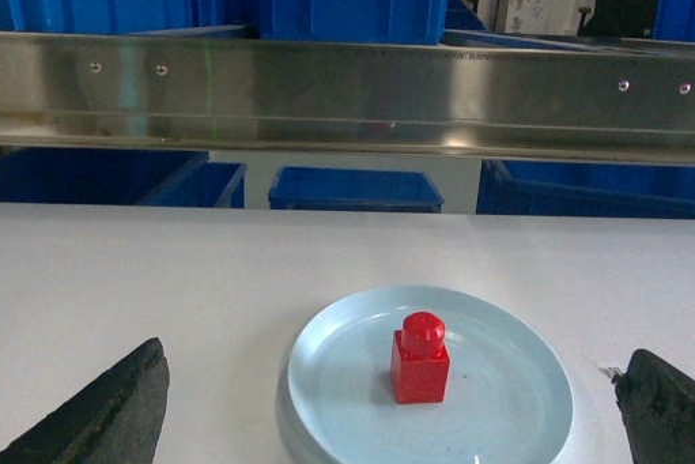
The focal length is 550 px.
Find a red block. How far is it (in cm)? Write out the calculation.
Position in the image: (420, 361)
Edge pixels: (420, 312), (420, 403)
Size in the image = 403 - 312 = 91 px
Actual size: about 5.9 cm
Distance = focal length * actual size / size in the image = 550 * 5.9 / 91 = 35.7 cm
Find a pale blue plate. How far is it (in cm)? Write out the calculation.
Position in the image: (499, 432)
Edge pixels: (293, 346), (563, 444)
Size in the image = sqrt((563 - 293)^2 + (444 - 346)^2) = 287 px
Actual size: about 17.6 cm
Distance = focal length * actual size / size in the image = 550 * 17.6 / 287 = 33.7 cm
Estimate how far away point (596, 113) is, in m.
0.505
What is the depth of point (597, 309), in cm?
45.6
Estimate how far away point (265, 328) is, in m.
0.417
